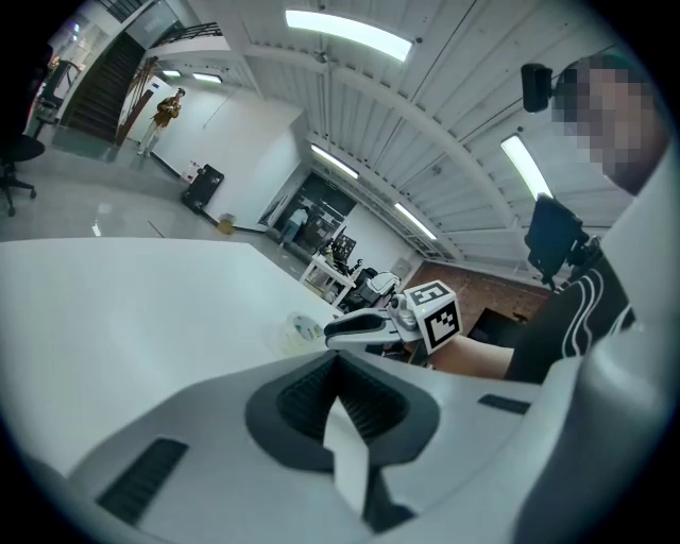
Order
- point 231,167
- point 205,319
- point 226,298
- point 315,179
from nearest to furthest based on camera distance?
point 205,319, point 226,298, point 231,167, point 315,179

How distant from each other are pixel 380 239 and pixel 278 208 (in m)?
3.037

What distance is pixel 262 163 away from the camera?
2483 millimetres

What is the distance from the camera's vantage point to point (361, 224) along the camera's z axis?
425.3cm

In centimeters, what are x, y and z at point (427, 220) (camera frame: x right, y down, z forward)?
(202.0, -117.2, 327.6)

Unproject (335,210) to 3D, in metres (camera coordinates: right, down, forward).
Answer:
(-0.098, -1.692, 4.263)

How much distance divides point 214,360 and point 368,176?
12.258 ft

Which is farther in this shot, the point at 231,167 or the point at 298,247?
the point at 298,247

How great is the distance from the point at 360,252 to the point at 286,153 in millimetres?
3027

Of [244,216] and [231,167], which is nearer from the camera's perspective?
[231,167]

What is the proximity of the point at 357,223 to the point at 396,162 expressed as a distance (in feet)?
6.736

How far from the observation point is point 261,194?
3195 mm

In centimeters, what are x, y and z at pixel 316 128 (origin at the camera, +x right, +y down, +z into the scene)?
(-47.5, -303.0, 267.8)

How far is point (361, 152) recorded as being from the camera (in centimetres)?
268.2

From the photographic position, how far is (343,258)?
1.764 metres

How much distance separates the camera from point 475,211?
2009 millimetres

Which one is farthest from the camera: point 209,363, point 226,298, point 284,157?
point 284,157

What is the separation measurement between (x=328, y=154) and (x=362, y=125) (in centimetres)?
91.0

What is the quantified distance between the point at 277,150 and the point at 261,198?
113.7cm

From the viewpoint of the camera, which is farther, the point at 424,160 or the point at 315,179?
the point at 315,179

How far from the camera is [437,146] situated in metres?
1.521

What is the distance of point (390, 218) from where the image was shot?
407.0 cm

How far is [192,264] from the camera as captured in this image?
0.917 ft
